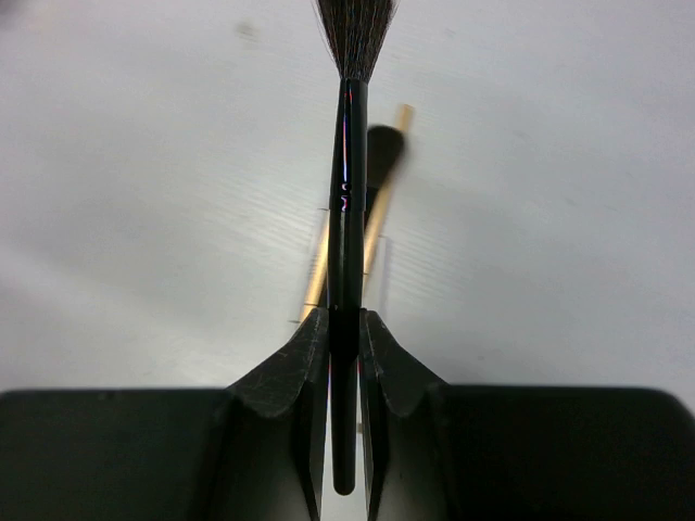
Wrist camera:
I'm checking: the handle at pixel (346,217) further than 60 mm from the camera? Answer: Yes.
How far off is point (446,78) from whoever took this picture? Answer in a sentence. Answer: Its depth is about 278 mm.
what depth is point (260,279) at
Tell me briefly. Answer: 278 mm, roughly.
Point (647,469) — depth? Answer in a sentence. Answer: It's about 30 mm away.
